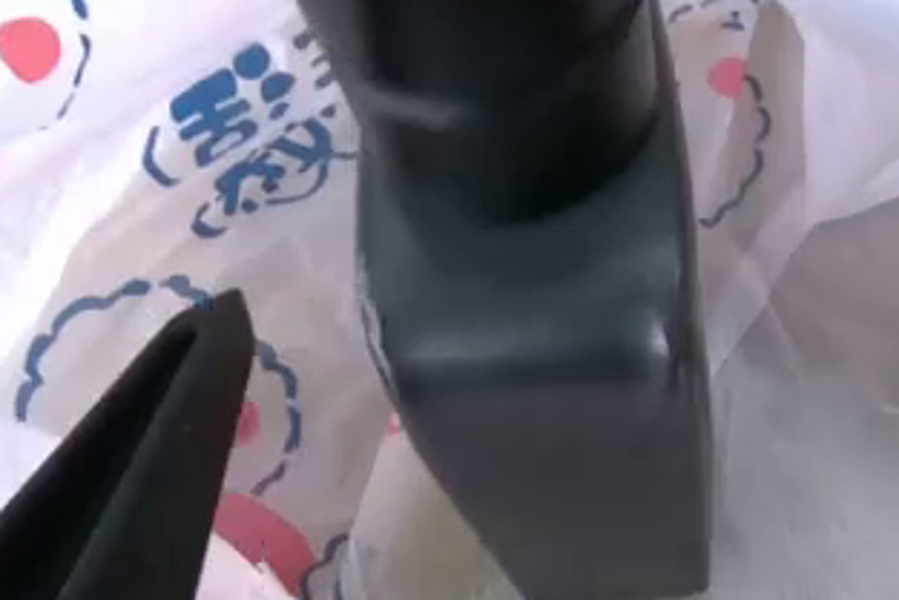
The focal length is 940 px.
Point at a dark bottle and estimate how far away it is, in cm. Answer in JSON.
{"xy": [509, 110], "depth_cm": 7.7}
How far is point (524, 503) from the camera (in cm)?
12.0
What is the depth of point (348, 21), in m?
0.071
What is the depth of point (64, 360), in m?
0.189
